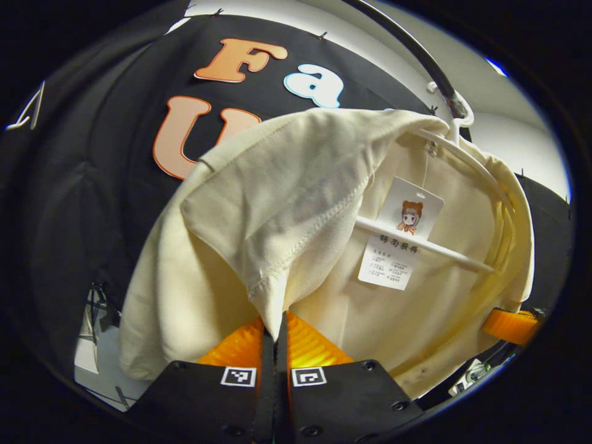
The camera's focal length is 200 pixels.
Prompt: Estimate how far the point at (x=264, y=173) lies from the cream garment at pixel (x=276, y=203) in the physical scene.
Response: A string stretched from the cream garment at pixel (x=276, y=203) to the point at (x=264, y=173) would measure 2.4 centimeters.

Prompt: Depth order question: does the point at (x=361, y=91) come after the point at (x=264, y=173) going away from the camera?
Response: yes

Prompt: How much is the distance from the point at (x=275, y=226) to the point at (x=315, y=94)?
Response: Going straight from the point at (x=275, y=226) to the point at (x=315, y=94) covers 80.7 centimeters.

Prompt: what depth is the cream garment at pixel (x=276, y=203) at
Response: The z-distance from the camera to the cream garment at pixel (x=276, y=203) is 11.3 centimeters.

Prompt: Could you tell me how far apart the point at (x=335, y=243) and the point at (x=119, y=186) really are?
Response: The vector from the point at (x=335, y=243) to the point at (x=119, y=186) has a length of 85.2 centimeters.

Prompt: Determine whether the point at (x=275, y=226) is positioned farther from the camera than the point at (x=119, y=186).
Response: no

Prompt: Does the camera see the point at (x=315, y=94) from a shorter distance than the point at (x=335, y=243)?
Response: no

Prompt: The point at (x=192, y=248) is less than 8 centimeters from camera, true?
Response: no

